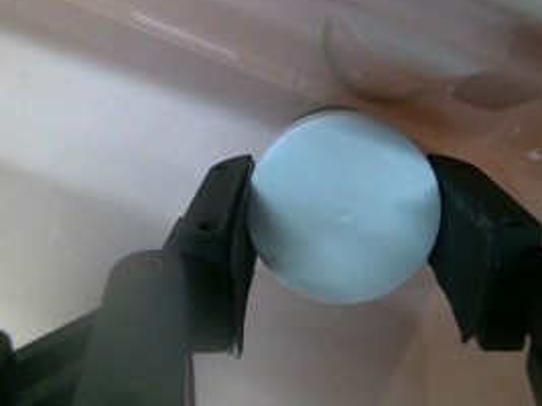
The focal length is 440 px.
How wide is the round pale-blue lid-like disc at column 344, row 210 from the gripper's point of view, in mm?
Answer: 39 millimetres
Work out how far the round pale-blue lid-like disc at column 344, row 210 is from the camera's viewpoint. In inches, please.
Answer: 3.5 inches
